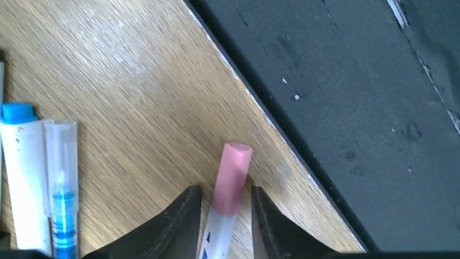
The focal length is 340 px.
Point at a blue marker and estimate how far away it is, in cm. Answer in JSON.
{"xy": [61, 133], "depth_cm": 13.4}
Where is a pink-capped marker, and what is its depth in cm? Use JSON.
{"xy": [232, 170], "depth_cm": 14.2}
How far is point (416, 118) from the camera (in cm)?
14.9
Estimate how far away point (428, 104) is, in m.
0.15
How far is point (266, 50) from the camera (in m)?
0.14
